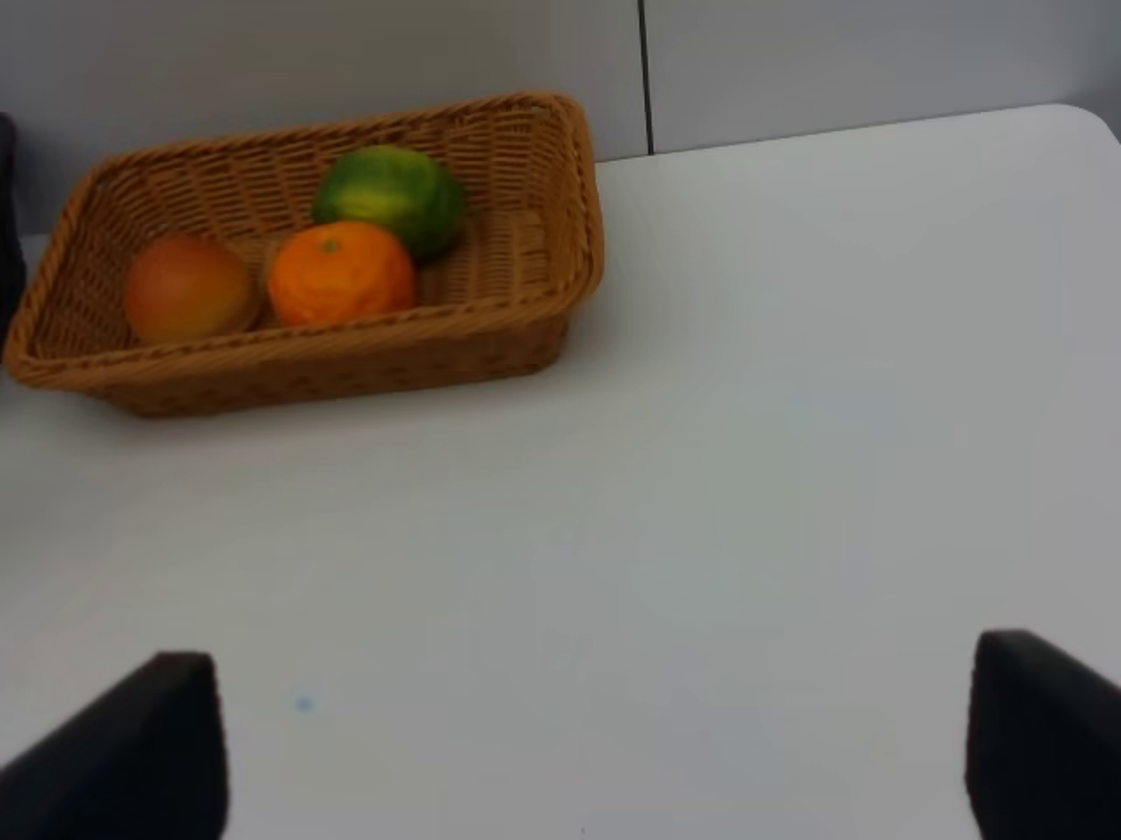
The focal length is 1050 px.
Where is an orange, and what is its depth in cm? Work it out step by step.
Pixel: (340, 272)
Endpoints: (269, 286), (408, 258)
Size in the image = √((408 − 269)² + (286 − 258)²) = 142 px
Physical size ≈ 7.1 cm
Depth = focal length × physical size / size in the image = 1050 × 7.1 / 142 = 52.5 cm
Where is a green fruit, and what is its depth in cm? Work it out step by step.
Pixel: (391, 188)
Endpoints: (328, 172), (461, 222)
Size in the image = √((461 − 328)² + (222 − 172)²) = 142 px
Physical size ≈ 7.6 cm
Depth = focal length × physical size / size in the image = 1050 × 7.6 / 142 = 56.2 cm
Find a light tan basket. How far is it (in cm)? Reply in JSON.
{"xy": [508, 319], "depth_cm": 47.3}
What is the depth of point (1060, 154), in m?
0.61
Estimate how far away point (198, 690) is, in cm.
11.3
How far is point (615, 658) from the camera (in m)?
0.43
